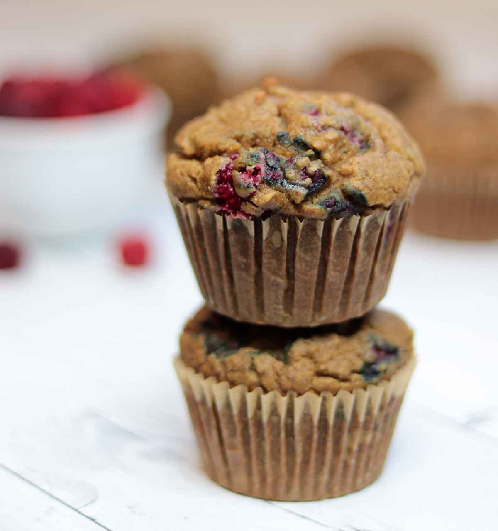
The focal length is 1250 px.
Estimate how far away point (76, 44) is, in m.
0.93
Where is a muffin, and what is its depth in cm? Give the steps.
Location: (294, 203)
Edge pixels: (190, 258), (413, 141)
Span in the image = √((413 - 190)² + (258 - 141)²) = 252 px
Actual span ≈ 7.1 cm
Depth = focal length × actual span / span in the image = 1250 × 7.1 / 252 = 35.2 cm
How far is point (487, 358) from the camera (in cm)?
45.8
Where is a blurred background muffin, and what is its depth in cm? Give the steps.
Location: (382, 74)
Edge pixels: (323, 73), (437, 76)
Span in the image = √((437 - 323)² + (76 - 73)²) = 114 px
Actual span ≈ 6.2 cm
Depth = focal length × actual span / span in the image = 1250 × 6.2 / 114 = 68.0 cm
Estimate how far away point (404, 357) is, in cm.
37.5
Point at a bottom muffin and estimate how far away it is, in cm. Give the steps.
Location: (294, 402)
Edge pixels: (189, 406), (402, 397)
Span in the image = √((402 - 189)² + (406 - 397)²) = 213 px
Actual span ≈ 6.2 cm
Depth = focal length × actual span / span in the image = 1250 × 6.2 / 213 = 36.4 cm
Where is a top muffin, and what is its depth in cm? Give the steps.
Location: (294, 156)
Edge pixels: (171, 156), (419, 156)
Span in the image = 419 - 171 = 248 px
Actual span ≈ 6.9 cm
Depth = focal length × actual span / span in the image = 1250 × 6.9 / 248 = 34.8 cm
